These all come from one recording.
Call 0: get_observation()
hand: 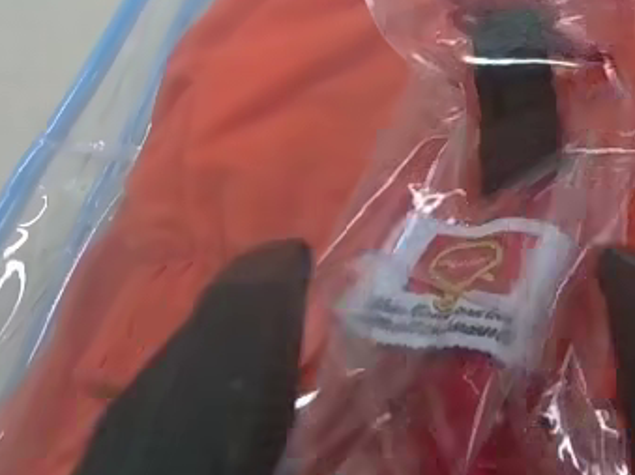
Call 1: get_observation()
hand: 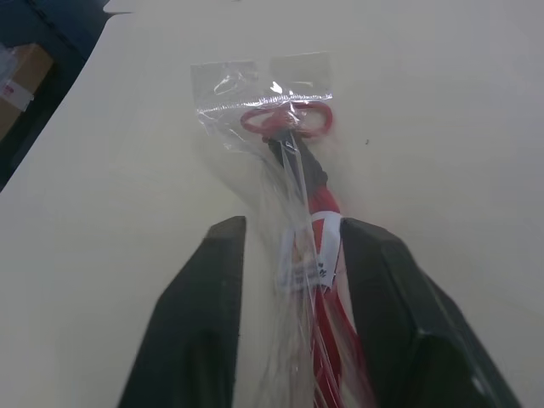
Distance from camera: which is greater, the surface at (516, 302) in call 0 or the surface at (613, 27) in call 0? The surface at (613, 27) in call 0.
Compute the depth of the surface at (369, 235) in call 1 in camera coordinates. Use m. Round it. 0.08 meters.
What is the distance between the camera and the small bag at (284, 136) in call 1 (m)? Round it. 0.14 meters.
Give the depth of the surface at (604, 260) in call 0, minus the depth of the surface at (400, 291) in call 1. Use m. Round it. 0.02 meters.
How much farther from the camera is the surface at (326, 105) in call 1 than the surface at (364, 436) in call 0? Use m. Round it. 0.04 meters.
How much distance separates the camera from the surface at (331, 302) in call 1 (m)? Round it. 0.10 meters.
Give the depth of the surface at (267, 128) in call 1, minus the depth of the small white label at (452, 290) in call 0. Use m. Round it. 0.05 meters.
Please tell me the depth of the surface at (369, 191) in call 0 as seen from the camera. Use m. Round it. 0.13 meters.
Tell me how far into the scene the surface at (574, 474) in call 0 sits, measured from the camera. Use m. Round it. 0.09 meters.
